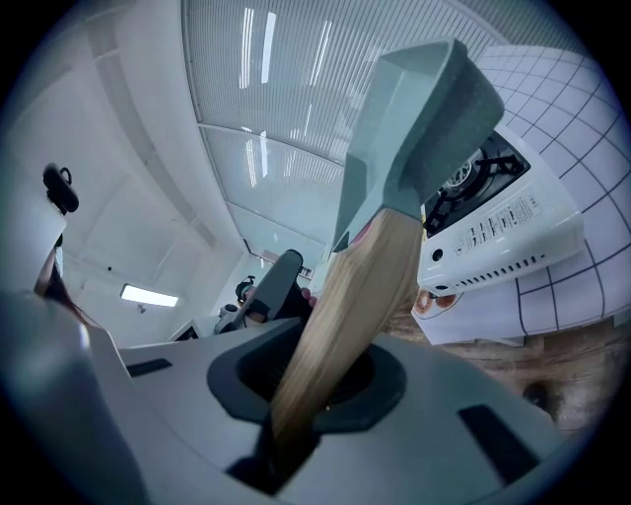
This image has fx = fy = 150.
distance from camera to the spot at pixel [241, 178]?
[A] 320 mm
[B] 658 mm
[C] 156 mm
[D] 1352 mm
D
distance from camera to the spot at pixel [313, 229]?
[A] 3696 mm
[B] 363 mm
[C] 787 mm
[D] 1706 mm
D
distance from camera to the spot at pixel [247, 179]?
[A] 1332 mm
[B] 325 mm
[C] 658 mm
A
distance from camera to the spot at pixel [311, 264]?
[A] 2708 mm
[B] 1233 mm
A
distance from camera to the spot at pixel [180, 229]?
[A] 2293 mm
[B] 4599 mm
A
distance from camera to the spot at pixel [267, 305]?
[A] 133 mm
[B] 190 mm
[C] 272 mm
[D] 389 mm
A
